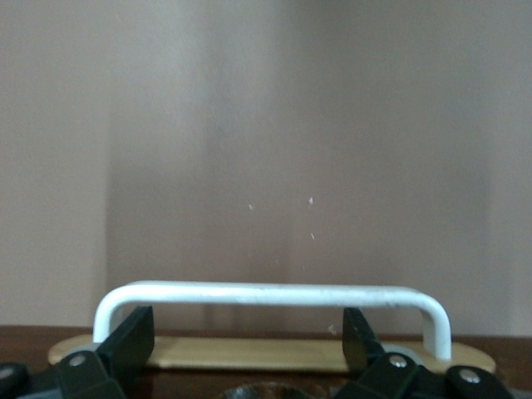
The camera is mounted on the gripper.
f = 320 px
left/right distance from the fingertips to the white handle
[a] left by 4.9cm
[b] right by 4.9cm

[a]

How far away does the white handle sit from the point where this was shot?
[a] 15.1cm
[b] 21.2cm
[c] 10.8cm

[a]

